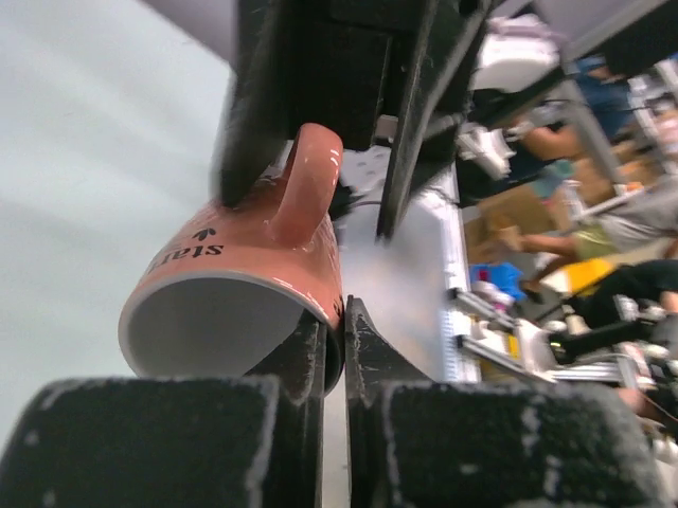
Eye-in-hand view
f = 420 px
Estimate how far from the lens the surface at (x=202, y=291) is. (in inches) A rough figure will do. About 6 in.
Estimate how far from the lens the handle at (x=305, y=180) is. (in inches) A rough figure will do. About 5 in.
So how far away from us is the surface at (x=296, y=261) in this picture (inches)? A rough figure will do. About 5 in.
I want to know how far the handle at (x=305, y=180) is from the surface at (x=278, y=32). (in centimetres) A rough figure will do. About 6 cm.
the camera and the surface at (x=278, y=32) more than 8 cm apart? Yep.
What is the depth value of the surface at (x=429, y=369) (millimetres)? About 824 mm.
